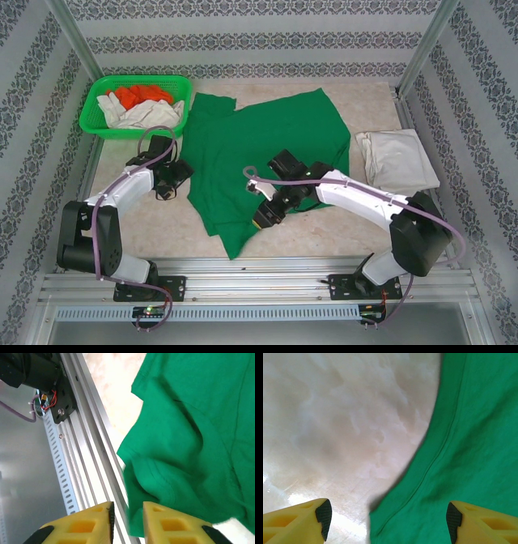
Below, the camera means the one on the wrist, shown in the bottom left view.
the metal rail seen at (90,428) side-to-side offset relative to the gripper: 6.5 cm left
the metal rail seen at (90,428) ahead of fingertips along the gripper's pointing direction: 19.7 cm
